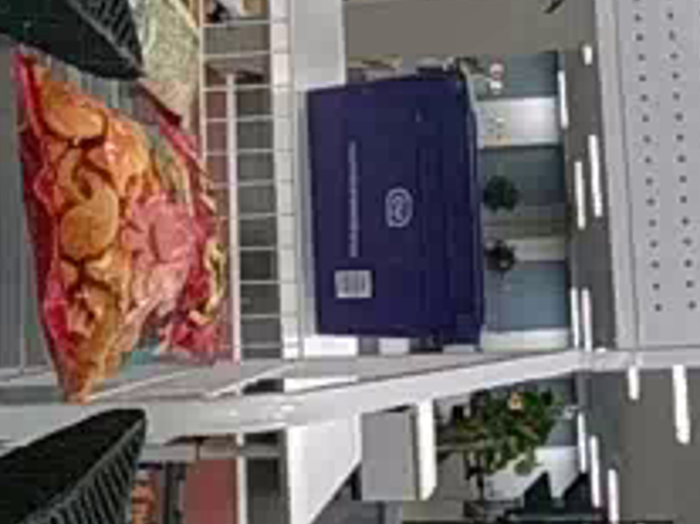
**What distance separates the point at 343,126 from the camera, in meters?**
Roughly 1.463 meters.

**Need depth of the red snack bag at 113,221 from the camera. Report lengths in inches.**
I'd say 15.4 inches.

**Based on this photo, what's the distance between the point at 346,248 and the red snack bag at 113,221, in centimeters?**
About 107.4 centimeters apart.

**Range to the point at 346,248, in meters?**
Maybe 1.459 meters.

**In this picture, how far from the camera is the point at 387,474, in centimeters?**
324.2 centimeters, roughly.

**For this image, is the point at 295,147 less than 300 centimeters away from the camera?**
Yes.

